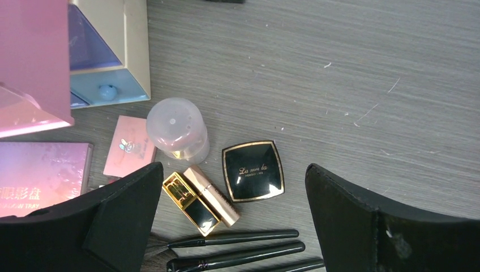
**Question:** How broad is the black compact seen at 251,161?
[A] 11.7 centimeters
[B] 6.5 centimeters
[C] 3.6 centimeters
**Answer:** B

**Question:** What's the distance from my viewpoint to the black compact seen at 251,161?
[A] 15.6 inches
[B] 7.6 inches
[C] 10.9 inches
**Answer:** C

